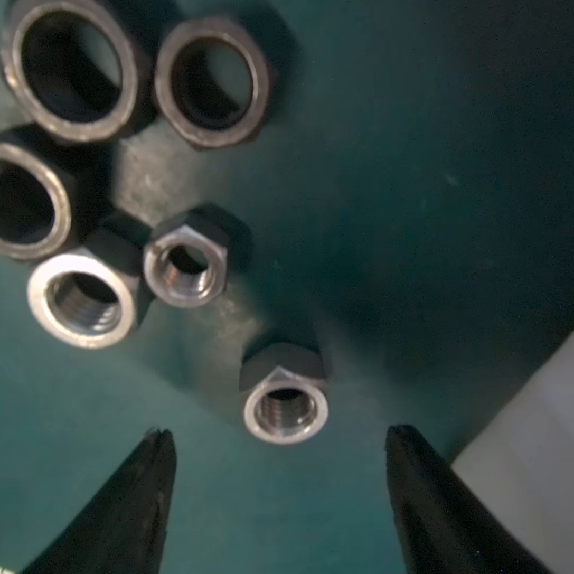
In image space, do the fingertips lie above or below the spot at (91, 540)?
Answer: above
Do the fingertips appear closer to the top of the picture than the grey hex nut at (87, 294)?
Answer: no
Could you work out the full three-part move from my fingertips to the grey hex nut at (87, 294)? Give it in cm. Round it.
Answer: left: 5 centimetres / up: 4 centimetres / forward: 1 centimetre
